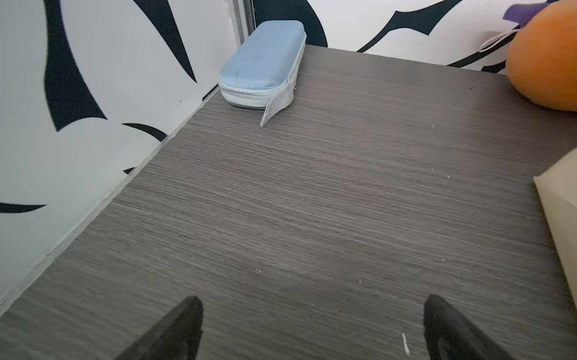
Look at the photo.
Please report the distance between the lens and the spot at pixel (90,60). Use centimeters. No need to be exact.
24 centimetres
Could you work out the distance between the spot at pixel (173,167) and the blue case seen at (263,63) in centimeters? No need to be exact.
15 centimetres
Can you estimate how far the orange plush seen at (571,58) is from the spot at pixel (276,124) in centimeters? No need to be exact.
31 centimetres
Straight-line distance, the spot at pixel (157,30) to the spot at pixel (344,217) in centimeters? No need to be exact.
30 centimetres
The spot at pixel (215,154): less than 10 centimetres from camera? (yes/no)
no
